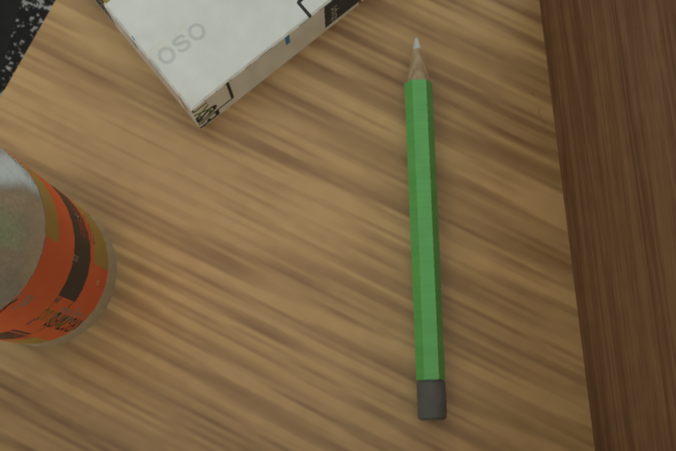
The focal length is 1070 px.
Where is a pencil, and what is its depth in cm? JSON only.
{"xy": [424, 242], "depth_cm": 39.0}
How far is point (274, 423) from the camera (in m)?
0.390
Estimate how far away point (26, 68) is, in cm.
41.3
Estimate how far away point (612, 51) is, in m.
0.318
